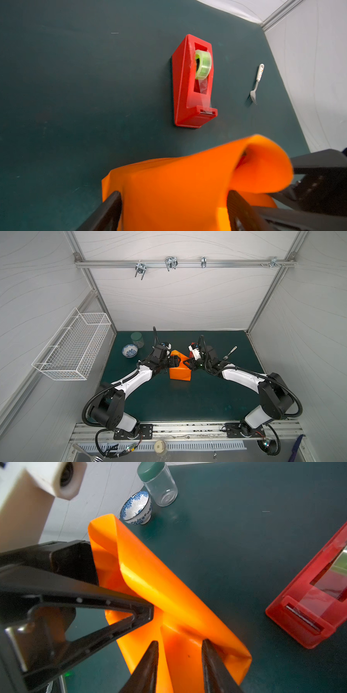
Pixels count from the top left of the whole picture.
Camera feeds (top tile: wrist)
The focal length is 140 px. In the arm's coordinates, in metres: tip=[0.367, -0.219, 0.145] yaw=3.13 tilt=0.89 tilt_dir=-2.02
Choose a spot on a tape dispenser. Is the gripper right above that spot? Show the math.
Tape dispenser: at (192, 86)
Going straight down, the gripper lands at: (130, 185)
Offset right in the picture ~ 0.082 m
Offset up in the picture ~ 0.148 m
Picture right, in the arm's axes = (cos(yaw), sin(yaw)) = (cos(3.13), sin(3.13)) = (-1.000, 0.012)
Picture up, in the arm's axes = (-sin(yaw), cos(yaw)) = (-0.012, -1.000)
Move = offset right * picture right + offset up * picture up = 0.082 * (-1.000, 0.012) + 0.148 * (-0.012, -1.000) = (-0.084, -0.147) m
New position = tip + move = (0.367, -0.219) + (-0.084, -0.147) = (0.283, -0.366) m
Length of the move = sqrt((-0.084)**2 + (-0.147)**2) = 0.169 m
Lined up (within 0.02 m)? 0.169 >= 0.02, so no
